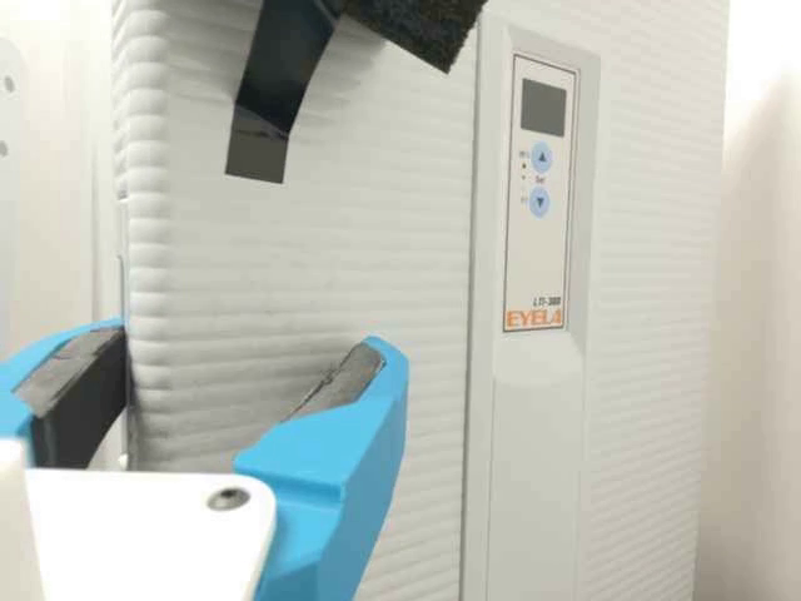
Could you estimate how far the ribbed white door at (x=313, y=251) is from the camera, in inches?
6.4 in

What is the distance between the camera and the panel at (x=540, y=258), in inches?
8.5 in

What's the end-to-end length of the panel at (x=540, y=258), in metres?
0.102 m

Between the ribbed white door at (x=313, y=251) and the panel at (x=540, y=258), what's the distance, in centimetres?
9.7 cm

